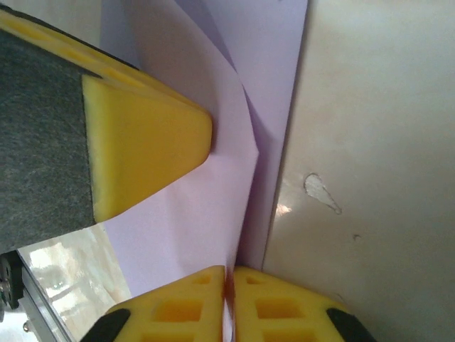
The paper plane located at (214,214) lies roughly 2.2 centimeters from the fingertips.
